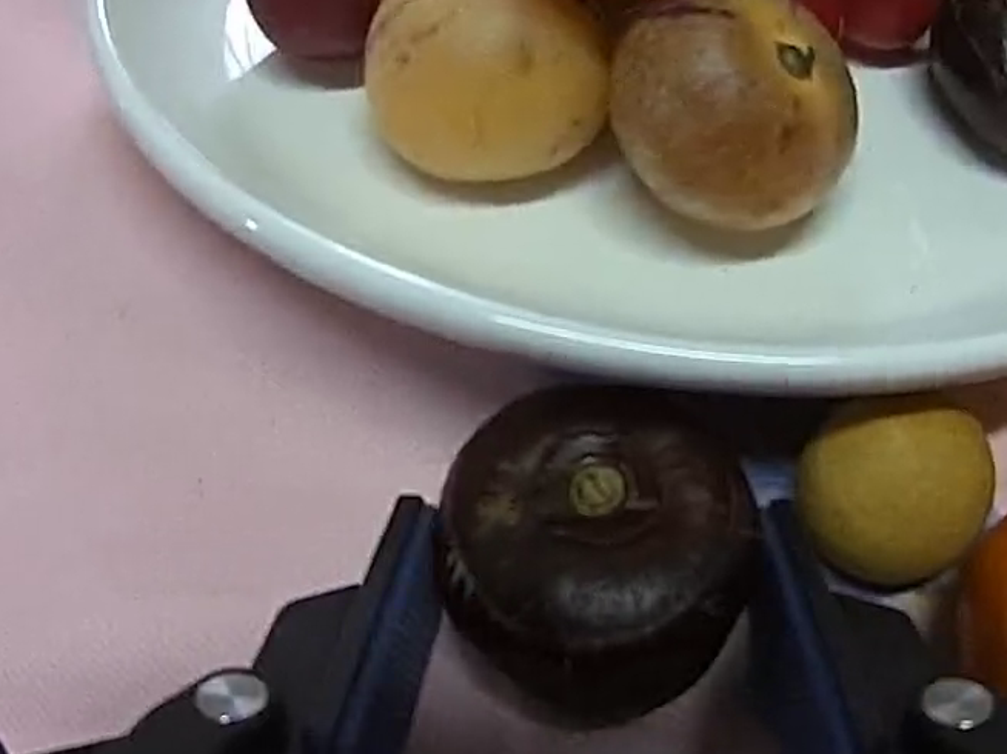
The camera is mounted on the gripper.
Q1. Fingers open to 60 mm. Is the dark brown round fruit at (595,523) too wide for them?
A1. no

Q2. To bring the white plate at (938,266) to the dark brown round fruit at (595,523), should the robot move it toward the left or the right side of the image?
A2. left

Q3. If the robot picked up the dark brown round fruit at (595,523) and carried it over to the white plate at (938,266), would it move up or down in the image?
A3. up

